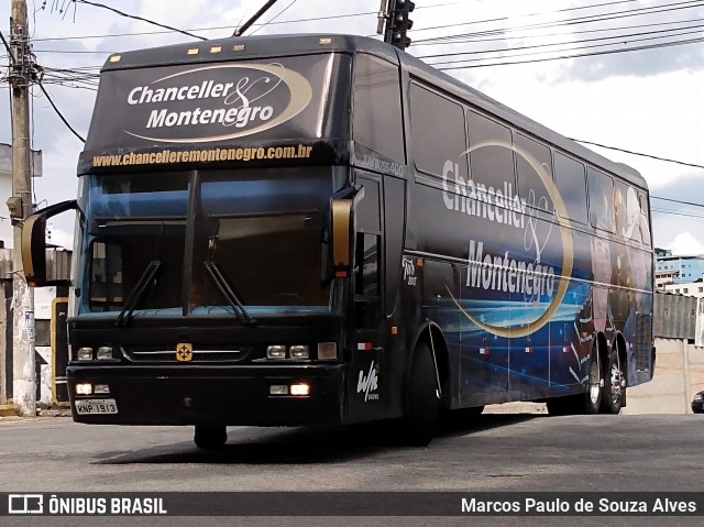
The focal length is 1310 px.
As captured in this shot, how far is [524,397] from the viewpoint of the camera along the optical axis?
1709 cm

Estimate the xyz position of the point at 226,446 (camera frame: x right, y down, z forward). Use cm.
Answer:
(-137, 199, 1423)

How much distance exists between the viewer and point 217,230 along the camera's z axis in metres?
11.6

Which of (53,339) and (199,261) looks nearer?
(199,261)

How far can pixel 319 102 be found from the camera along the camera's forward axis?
1184cm

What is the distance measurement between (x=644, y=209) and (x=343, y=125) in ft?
47.5

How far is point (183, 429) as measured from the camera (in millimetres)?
17984

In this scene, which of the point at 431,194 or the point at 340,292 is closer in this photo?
the point at 340,292

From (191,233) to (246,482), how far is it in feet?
8.33

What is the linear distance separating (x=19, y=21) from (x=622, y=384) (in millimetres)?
13160

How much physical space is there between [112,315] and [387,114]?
10.9 feet

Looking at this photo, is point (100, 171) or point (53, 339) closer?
point (100, 171)

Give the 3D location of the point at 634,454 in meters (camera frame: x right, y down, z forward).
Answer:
(2.72, 1.84, 12.60)

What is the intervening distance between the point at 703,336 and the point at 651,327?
31.0m

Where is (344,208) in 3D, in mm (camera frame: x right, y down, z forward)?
(-59, -451, 10727)

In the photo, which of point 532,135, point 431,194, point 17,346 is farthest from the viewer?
point 17,346

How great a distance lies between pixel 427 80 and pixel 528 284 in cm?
424

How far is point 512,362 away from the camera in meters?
16.5

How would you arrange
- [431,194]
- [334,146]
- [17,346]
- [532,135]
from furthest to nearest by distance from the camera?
[17,346] > [532,135] > [431,194] > [334,146]

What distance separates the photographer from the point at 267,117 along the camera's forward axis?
11.9m

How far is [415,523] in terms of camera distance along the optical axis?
7.95 metres

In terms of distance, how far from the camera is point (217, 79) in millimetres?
12266

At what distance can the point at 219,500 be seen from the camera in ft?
29.6
